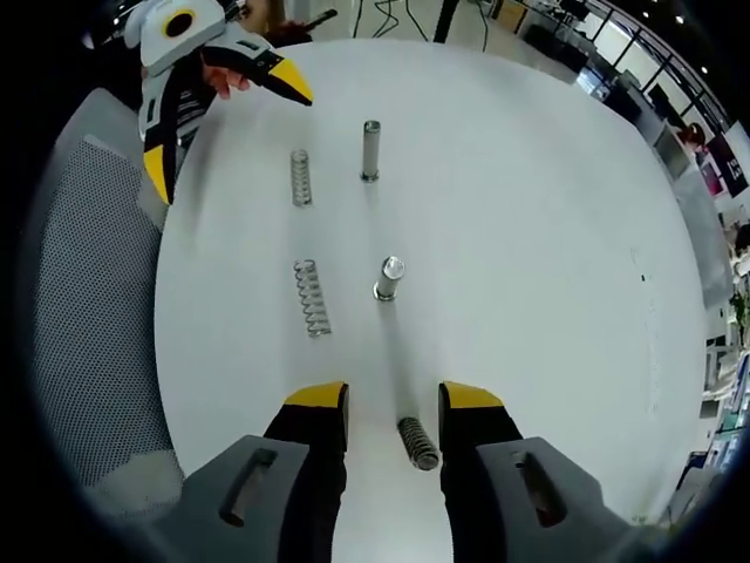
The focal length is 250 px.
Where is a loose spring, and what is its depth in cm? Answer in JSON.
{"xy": [311, 297], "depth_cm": 16.8}
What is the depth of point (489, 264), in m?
0.187
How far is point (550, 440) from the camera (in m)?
0.148
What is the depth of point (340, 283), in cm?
17.3
